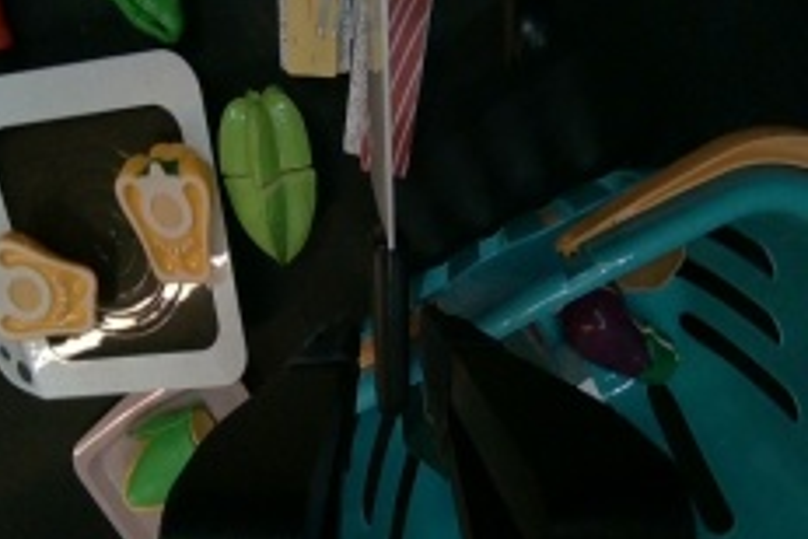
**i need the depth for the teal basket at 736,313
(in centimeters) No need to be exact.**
29cm from the camera.

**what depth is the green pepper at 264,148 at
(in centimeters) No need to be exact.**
Approximately 29cm.

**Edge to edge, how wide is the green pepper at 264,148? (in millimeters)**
Roughly 48mm.

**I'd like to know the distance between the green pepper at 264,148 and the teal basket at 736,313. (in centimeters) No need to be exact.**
I'd say 26cm.

